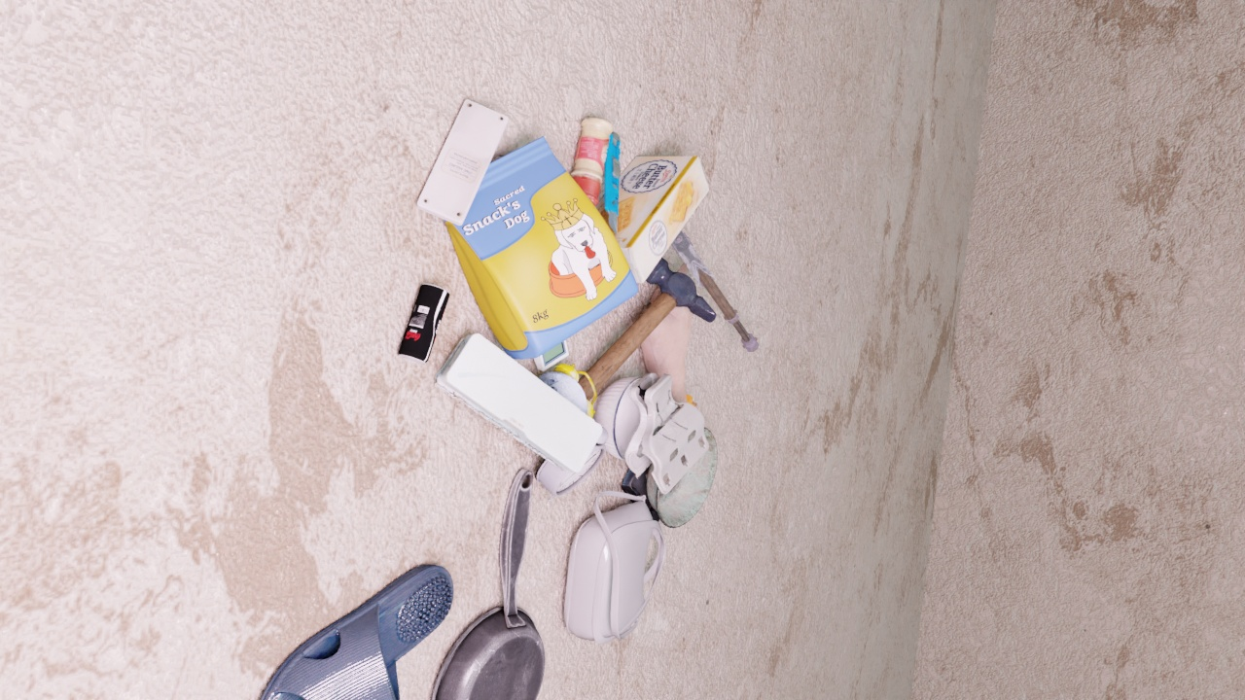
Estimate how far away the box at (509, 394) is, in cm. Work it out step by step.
Edges: (451, 354), (593, 455)
Real span ≈ 19.6 cm
Span in pixels = √((593 − 451)² + (455 − 354)²) = 174 px
Focal length ≈ 890 px
Depth = focal length × real span / span in pixels = 890 × 19.6 / 174 = 100.3 cm
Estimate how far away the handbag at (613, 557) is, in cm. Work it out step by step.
Edges: (638, 495), (583, 638)
Real span ≈ 21.8 cm
Span in pixels = √((638 − 583)² + (638 − 495)²) = 153 px
Depth = focal length × real span / span in pixels = 890 × 21.8 / 153 = 126.8 cm
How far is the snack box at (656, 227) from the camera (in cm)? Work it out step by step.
Edges: (698, 157), (627, 261)
Real span ≈ 16.6 cm
Span in pixels = √((698 − 627)² + (261 − 157)²) = 126 px
Depth = focal length × real span / span in pixels = 890 × 16.6 / 126 = 117.3 cm
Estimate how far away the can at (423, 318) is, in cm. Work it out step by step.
Edges: (436, 285), (411, 357)
Real span ≈ 7.9 cm
Span in pixels = √((436 − 411)² + (357 − 285)²) = 76 px
Depth = focal length × real span / span in pixels = 890 × 7.9 / 76 = 92.5 cm
